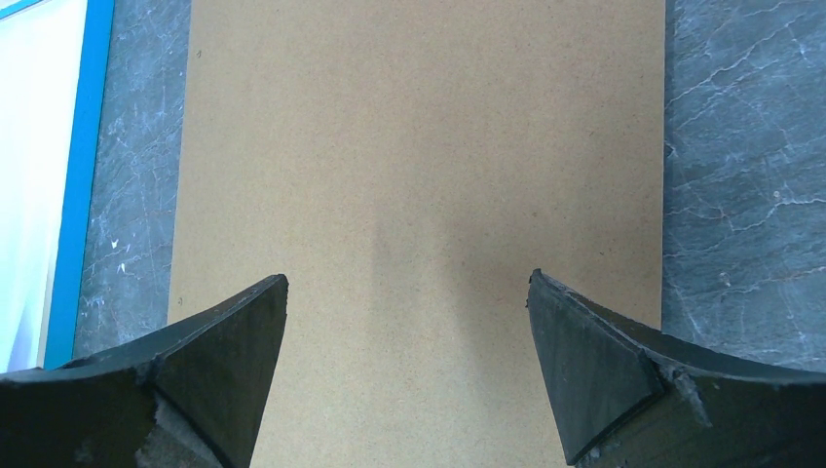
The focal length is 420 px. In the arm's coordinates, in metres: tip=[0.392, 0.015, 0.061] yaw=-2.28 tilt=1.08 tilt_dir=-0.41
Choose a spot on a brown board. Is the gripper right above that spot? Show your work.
Brown board: at (419, 146)
Spot straight below the gripper: (462, 283)
Error right in the picture: about -0.022 m
Error up in the picture: about 0.068 m
Picture right, in the arm's axes = (cos(yaw), sin(yaw)) = (cos(-2.28), sin(-2.28)) = (-0.651, -0.759)
Picture up, in the arm's axes = (-sin(yaw), cos(yaw)) = (0.759, -0.651)
Move = error right * picture right + error up * picture up = -0.022 * (-0.651, -0.759) + 0.068 * (0.759, -0.651) = (0.066, -0.028) m
Target = tip + move = (0.392, 0.015) + (0.066, -0.028) = (0.458, -0.013) m
Length of the move = sqrt(0.066^2 + (-0.028)^2) = 0.072 m
Lined up (within 0.02 m)? 0.072 >= 0.02, so no
